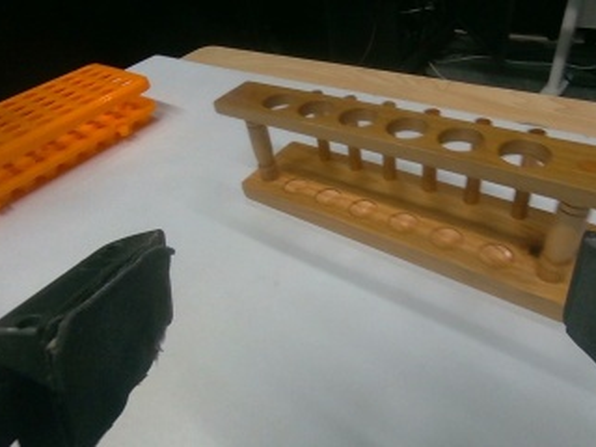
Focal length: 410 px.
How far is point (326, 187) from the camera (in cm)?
30.2
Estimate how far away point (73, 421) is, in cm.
6.0
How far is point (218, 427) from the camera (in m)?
0.199
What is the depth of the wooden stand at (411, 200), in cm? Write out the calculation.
Physical size ≈ 8.9 cm
Endpoints: (398, 255), (433, 112)
Size in the image = √((433 - 398)² + (255 - 112)²) = 147 px
Distance from the camera = focal length × physical size / size in the image = 410 × 8.9 / 147 = 24.8 cm
